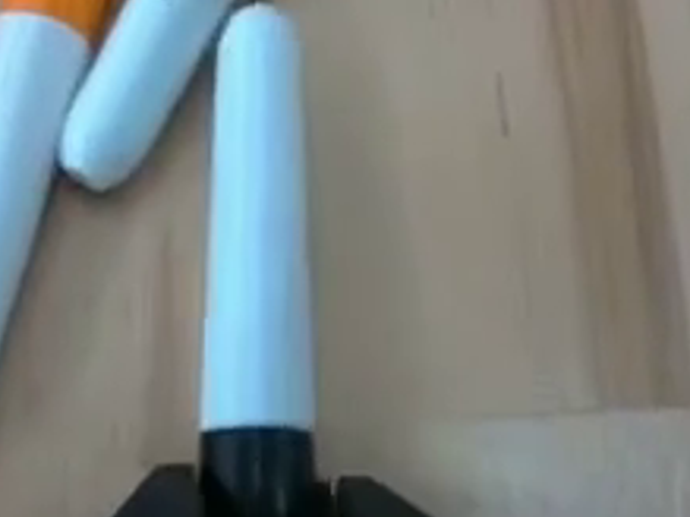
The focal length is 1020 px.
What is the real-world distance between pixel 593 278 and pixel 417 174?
0.022 m

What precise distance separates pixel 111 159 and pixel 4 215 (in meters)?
0.013

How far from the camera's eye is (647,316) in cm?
11.3

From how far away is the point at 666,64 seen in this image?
4.80 inches

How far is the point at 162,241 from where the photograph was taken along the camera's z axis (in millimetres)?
116

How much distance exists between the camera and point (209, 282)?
0.105 metres

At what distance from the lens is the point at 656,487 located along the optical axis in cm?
10.8

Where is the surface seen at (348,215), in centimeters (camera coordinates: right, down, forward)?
(0.0, -0.5, 11.7)

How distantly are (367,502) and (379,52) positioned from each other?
0.176ft

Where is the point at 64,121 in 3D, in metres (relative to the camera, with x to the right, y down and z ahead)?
(-0.032, -0.016, 0.114)

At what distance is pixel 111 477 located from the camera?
0.354 feet

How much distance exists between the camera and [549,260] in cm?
11.5

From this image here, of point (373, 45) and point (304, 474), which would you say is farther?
point (373, 45)

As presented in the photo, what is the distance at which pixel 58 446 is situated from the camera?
10.9 centimetres
